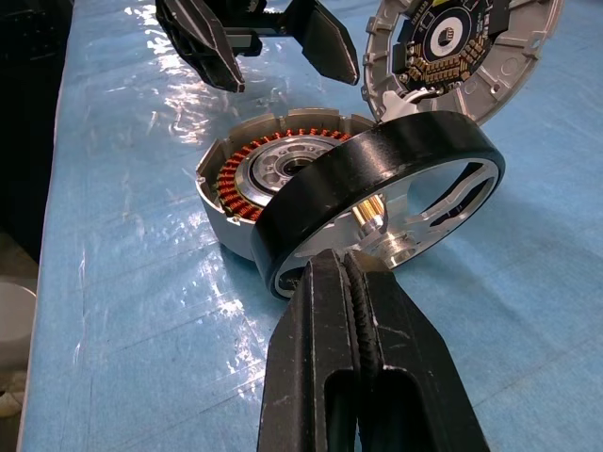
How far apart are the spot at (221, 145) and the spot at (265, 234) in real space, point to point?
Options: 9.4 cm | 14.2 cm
9.4 cm
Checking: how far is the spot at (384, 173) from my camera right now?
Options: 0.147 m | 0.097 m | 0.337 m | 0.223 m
0.097 m
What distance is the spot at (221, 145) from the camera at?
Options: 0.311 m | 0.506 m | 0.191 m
0.191 m
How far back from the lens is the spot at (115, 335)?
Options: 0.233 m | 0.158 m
0.158 m
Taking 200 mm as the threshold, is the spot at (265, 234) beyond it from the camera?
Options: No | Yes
No
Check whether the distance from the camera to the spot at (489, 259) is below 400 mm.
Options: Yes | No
Yes
